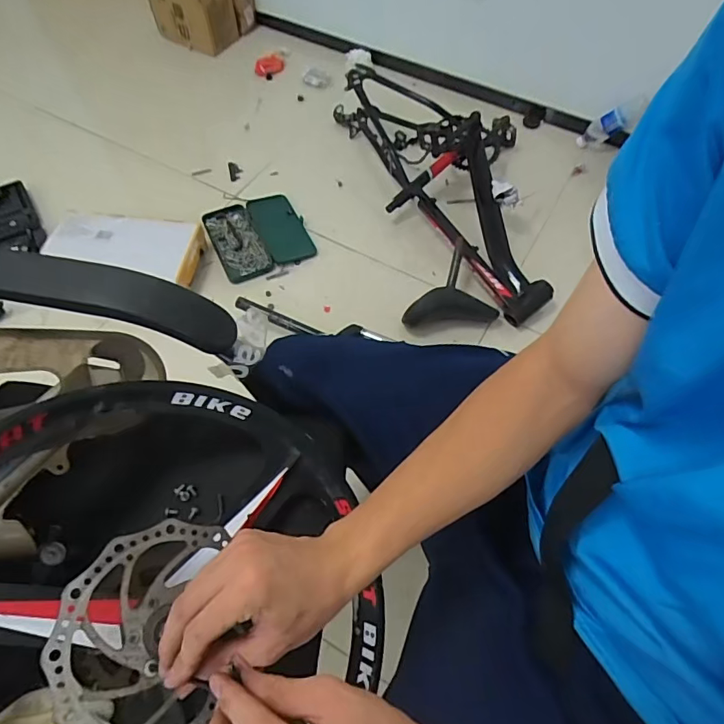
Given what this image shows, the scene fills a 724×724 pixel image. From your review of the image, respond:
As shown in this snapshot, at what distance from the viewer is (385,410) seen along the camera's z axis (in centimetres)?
57.4

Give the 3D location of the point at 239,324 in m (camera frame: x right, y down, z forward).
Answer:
(-0.119, -0.037, 0.472)

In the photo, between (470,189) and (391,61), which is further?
(391,61)

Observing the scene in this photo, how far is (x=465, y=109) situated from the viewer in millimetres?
1537

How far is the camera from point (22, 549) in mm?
441

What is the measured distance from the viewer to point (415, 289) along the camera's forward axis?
1.243 metres

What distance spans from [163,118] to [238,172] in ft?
1.326

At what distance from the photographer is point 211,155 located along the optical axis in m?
1.576

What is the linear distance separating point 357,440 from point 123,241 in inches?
37.78

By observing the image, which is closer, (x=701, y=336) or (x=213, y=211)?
(x=701, y=336)

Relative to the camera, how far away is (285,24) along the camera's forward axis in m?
1.713

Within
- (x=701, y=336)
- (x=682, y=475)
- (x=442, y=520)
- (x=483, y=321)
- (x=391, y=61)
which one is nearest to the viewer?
(x=701, y=336)

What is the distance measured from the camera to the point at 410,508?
1.194 ft

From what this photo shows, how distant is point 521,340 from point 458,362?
25.00 inches

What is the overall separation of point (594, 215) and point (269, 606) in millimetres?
329

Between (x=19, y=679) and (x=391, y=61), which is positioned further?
(x=391, y=61)

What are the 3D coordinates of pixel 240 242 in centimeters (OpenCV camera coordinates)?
(-32.0, -31.6, 128.2)

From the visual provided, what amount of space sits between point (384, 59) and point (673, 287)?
5.724 ft

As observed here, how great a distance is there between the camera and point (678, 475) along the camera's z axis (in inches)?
12.06

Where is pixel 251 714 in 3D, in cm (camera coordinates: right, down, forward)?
(-5.8, 18.4, 25.5)

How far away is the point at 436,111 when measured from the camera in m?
1.295

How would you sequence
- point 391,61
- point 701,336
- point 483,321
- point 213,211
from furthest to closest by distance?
point 391,61
point 213,211
point 483,321
point 701,336

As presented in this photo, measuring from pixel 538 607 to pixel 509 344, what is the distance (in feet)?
2.563
